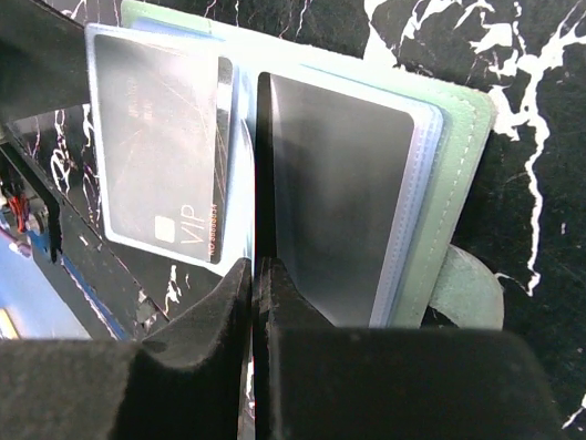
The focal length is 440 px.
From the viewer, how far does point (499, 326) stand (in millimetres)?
121

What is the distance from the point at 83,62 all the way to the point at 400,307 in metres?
0.144

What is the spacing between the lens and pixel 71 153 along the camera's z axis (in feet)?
0.904

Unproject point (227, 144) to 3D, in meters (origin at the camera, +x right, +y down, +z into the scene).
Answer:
(-0.024, -0.027, 0.158)

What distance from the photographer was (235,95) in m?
0.148

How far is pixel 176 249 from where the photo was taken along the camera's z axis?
7.35 inches

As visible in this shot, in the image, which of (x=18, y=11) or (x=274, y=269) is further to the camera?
(x=18, y=11)

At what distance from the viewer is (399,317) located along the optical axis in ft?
0.451

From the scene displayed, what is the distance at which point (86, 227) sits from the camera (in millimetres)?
309

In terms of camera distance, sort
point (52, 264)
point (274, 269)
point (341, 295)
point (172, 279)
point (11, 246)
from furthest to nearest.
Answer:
1. point (11, 246)
2. point (52, 264)
3. point (172, 279)
4. point (341, 295)
5. point (274, 269)

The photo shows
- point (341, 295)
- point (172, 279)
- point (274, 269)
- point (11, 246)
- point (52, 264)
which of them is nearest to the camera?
point (274, 269)

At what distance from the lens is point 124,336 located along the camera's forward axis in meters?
0.320

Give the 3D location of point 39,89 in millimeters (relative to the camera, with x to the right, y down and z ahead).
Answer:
(-100, -52, 167)

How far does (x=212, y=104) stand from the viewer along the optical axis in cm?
15.2

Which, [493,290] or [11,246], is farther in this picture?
[11,246]

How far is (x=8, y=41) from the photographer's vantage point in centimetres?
16.0

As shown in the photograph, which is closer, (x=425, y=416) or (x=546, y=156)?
(x=425, y=416)

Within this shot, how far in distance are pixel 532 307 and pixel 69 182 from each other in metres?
0.285

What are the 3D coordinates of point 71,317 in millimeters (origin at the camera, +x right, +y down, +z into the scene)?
(-205, 90, 396)

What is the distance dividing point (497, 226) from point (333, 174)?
4.8cm

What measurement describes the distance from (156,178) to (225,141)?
0.119ft

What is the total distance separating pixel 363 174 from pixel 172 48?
0.079m
